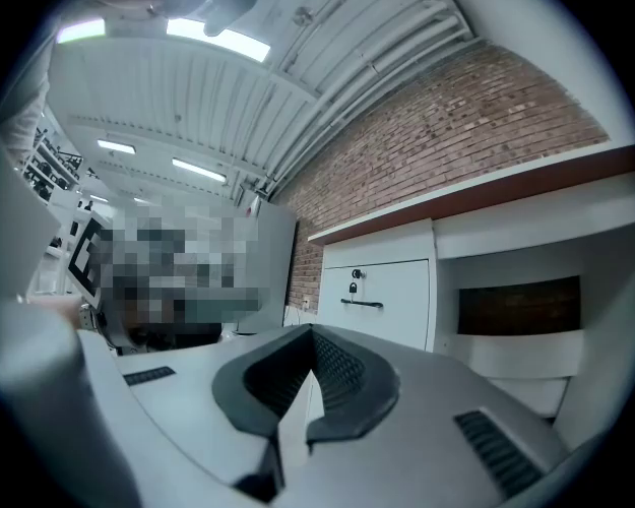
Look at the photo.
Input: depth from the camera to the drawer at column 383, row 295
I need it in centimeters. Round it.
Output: 30 centimeters
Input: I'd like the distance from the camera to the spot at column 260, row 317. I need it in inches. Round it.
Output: 59 inches
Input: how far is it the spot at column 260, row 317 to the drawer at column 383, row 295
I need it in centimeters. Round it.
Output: 153 centimeters
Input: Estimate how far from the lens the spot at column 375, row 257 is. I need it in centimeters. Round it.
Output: 34 centimeters
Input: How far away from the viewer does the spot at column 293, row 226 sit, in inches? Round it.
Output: 75 inches
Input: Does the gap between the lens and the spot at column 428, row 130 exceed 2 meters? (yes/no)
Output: no
